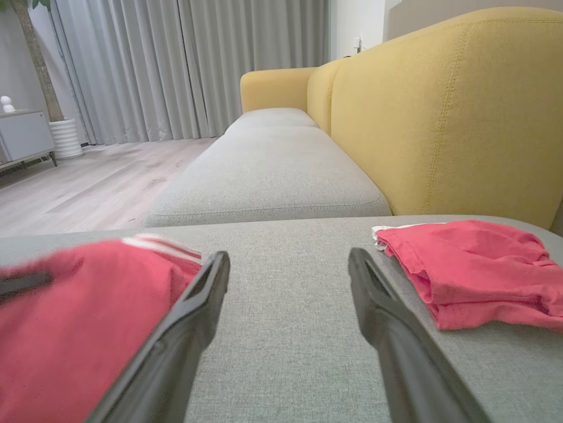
closer one? the light wooden floor located at (81, 188) / pixel (195, 49)
Answer: The light wooden floor located at (81, 188).
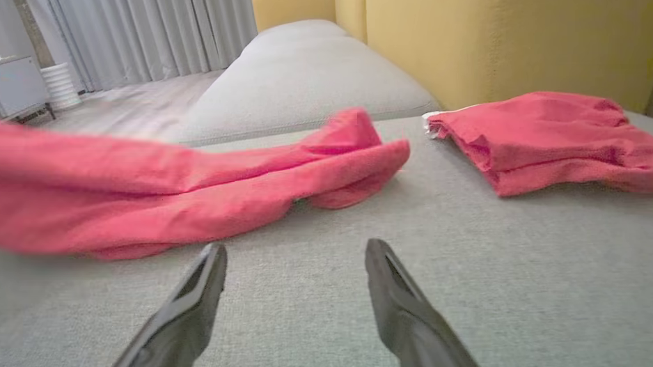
closer one? pixel (428, 143) / the garment located at (123, 190)
Answer: The garment located at (123, 190).
